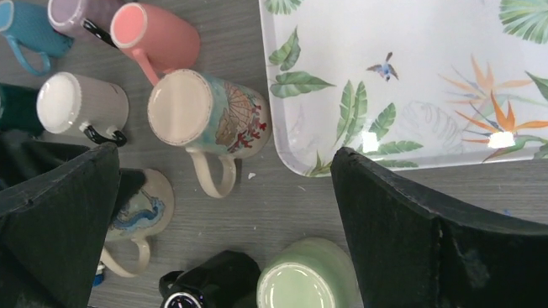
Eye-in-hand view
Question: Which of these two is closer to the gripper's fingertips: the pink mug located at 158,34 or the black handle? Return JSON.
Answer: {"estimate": "pink mug"}

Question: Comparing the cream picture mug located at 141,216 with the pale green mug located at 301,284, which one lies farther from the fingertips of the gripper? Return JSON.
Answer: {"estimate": "cream picture mug"}

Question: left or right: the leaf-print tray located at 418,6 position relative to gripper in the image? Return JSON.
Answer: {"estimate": "right"}

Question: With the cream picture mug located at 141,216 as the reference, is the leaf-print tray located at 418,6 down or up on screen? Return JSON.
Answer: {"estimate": "up"}

